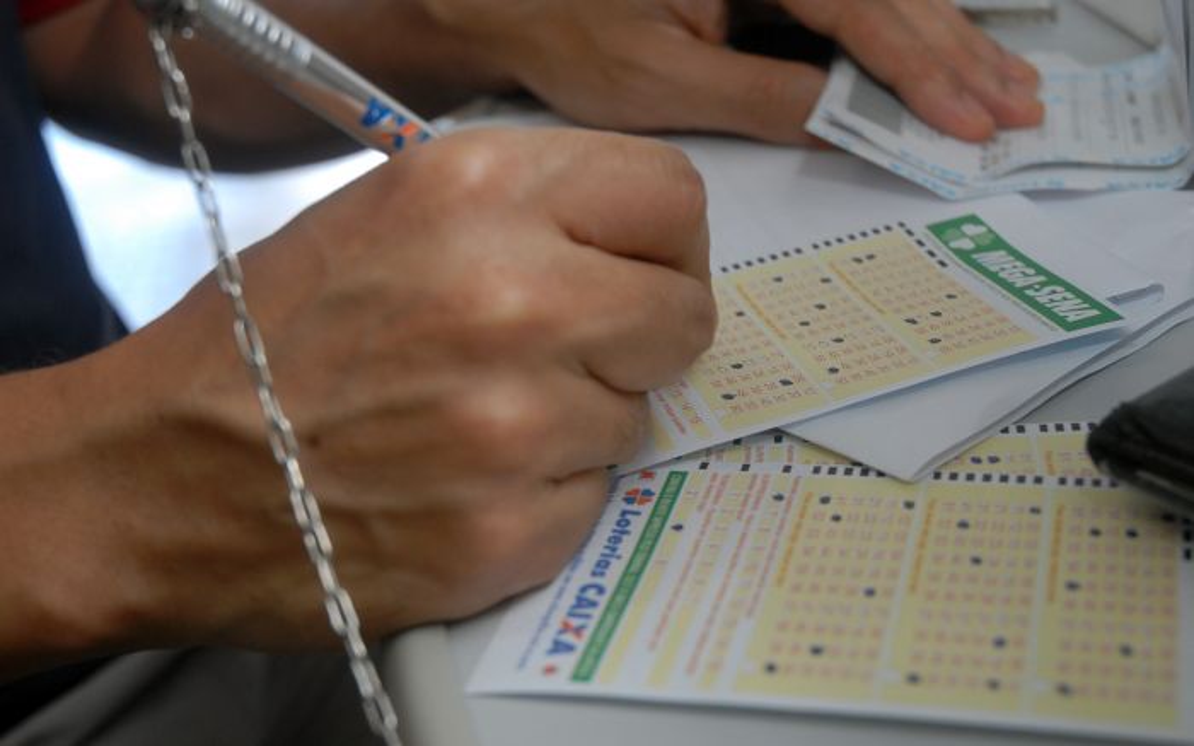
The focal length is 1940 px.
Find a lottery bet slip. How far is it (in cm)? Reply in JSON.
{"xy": [879, 318], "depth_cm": 38.8}
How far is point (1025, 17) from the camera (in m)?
0.507
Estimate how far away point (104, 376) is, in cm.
35.1
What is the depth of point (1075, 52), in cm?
49.1
